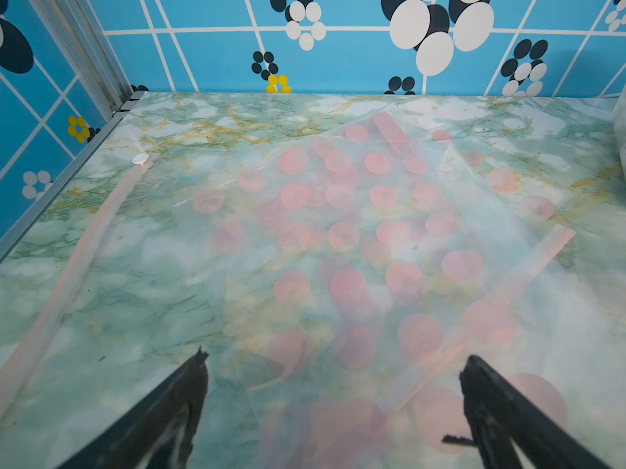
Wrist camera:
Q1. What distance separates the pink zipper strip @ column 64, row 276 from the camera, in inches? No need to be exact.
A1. 9 inches

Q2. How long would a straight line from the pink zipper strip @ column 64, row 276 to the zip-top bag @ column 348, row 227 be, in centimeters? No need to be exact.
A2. 22 centimeters

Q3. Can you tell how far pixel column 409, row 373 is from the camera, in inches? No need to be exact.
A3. 6 inches

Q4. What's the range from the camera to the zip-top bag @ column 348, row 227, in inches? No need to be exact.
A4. 9 inches

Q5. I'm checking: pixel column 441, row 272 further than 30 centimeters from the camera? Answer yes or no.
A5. no

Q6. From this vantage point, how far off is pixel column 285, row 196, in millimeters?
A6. 255 millimeters

